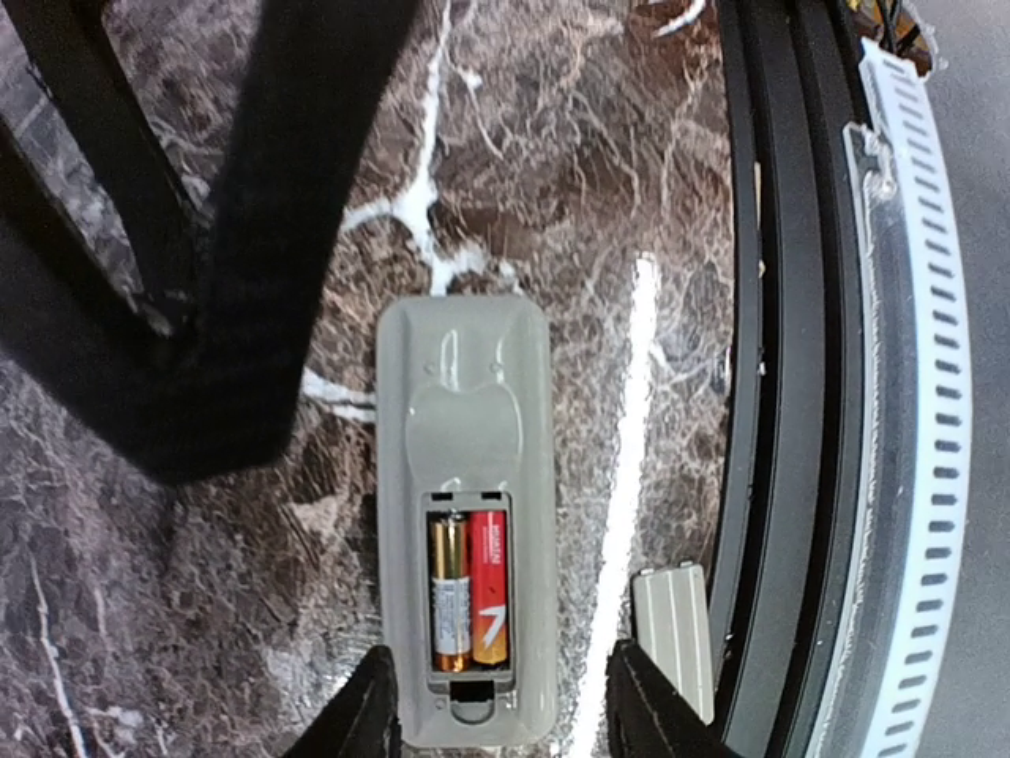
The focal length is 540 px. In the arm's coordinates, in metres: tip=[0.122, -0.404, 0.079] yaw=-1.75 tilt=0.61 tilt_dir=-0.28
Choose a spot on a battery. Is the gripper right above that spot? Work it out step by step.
Battery: at (490, 569)
Where the gripper would land: (492, 614)
Offset right in the image ~ -0.001 m
Offset up in the image ~ 0.013 m
Image right, in the arm's axes = (cos(yaw), sin(yaw)) = (cos(-1.75), sin(-1.75)) = (-0.178, -0.984)
Image up, in the arm's axes = (-sin(yaw), cos(yaw)) = (0.984, -0.178)
Move = offset right * image right + offset up * image up = -0.001 * (-0.178, -0.984) + 0.013 * (0.984, -0.178) = (0.013, -0.001) m
Target = tip + move = (0.122, -0.404) + (0.013, -0.001) = (0.135, -0.405) m
Distance to move = sqrt(0.013**2 + (-0.001)**2) = 0.013 m
Lined up (within 0.02 m)? 0.013 < 0.02, so yes
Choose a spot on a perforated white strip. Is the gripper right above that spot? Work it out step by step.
Perforated white strip: at (900, 101)
Where the gripper would land: (492, 614)
Offset right in the image ~ 0.205 m
Offset up in the image ~ 0.204 m
Image right, in the arm's axes = (cos(yaw), sin(yaw)) = (cos(-1.75), sin(-1.75)) = (-0.178, -0.984)
Image up, in the arm's axes = (-sin(yaw), cos(yaw)) = (0.984, -0.178)
Move = offset right * image right + offset up * image up = 0.205 * (-0.178, -0.984) + 0.204 * (0.984, -0.178) = (0.164, -0.238) m
Target = tip + move = (0.122, -0.404) + (0.164, -0.238) = (0.286, -0.642) m
Distance to move = sqrt(0.164**2 + (-0.238)**2) = 0.289 m
Lined up (within 0.02 m)? 0.289 >= 0.02, so no
